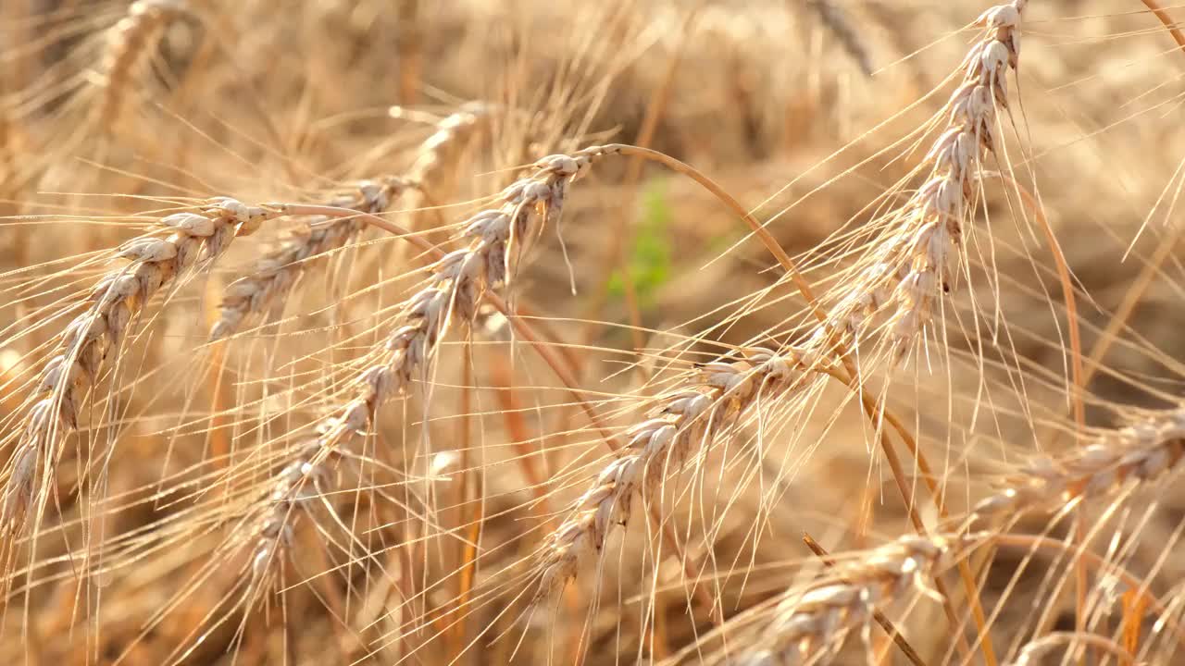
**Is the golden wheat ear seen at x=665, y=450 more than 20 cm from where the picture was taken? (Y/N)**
Y

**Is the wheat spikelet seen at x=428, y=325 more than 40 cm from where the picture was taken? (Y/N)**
N

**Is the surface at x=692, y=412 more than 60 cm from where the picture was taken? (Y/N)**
N

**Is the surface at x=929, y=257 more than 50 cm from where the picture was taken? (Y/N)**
N

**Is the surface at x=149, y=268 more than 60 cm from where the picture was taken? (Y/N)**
N

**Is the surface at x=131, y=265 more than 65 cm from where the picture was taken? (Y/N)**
N

